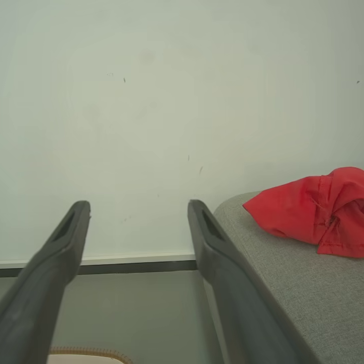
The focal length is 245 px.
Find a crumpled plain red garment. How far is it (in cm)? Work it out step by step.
Pixel: (328, 210)
Endpoints: (318, 176), (341, 256)
Apparent size = √((341 - 318)² + (256 - 176)²) = 83 px
Actual size ≈ 11.1 cm
Distance = focal length × actual size / apparent size = 245 × 11.1 / 83 = 32.8 cm
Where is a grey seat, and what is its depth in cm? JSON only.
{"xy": [355, 293], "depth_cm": 26.7}
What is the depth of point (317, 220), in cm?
32.5
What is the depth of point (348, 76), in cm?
54.6
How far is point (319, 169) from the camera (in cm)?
63.7
